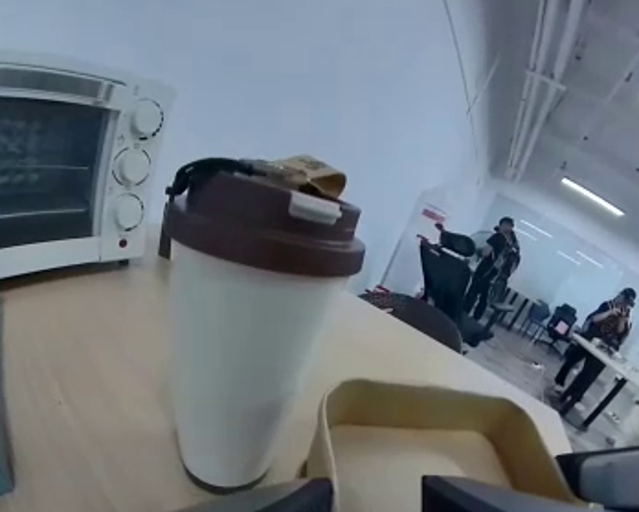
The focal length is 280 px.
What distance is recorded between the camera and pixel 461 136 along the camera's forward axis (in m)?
2.400

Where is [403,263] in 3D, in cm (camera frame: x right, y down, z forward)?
(73.2, 4.6, 239.8)

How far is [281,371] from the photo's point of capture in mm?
121

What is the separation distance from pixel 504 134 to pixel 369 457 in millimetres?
4926

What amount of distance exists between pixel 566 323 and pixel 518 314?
934 mm

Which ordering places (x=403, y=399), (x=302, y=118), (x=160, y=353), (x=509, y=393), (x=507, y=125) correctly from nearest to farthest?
(x=403, y=399) < (x=160, y=353) < (x=509, y=393) < (x=302, y=118) < (x=507, y=125)

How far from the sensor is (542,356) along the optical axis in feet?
11.248

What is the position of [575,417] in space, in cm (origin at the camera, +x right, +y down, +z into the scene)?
(275.6, 157.6, 181.9)

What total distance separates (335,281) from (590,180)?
5.667 meters

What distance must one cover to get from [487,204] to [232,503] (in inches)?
224.86

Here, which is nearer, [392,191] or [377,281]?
[392,191]

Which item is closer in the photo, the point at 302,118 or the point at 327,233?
the point at 327,233

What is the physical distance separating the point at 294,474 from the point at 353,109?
4.199ft

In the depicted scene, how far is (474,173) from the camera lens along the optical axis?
3.446 meters

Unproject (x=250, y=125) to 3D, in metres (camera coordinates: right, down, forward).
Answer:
(-0.204, -0.385, 0.829)

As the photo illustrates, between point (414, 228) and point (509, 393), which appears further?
point (414, 228)

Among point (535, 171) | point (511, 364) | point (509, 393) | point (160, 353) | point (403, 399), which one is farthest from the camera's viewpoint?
point (535, 171)

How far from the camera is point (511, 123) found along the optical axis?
331.0cm

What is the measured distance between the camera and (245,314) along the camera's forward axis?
0.101 meters

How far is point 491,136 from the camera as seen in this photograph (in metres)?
3.275

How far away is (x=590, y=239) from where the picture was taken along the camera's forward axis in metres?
3.620

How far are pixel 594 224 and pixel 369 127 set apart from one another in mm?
5045

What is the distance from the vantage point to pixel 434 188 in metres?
2.359
